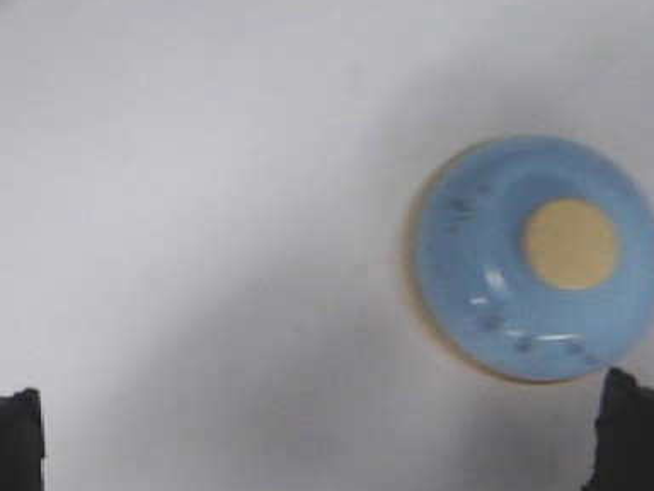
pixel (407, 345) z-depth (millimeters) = 213
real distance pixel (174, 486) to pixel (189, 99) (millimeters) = 98
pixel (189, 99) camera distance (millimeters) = 217
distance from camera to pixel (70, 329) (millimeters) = 211
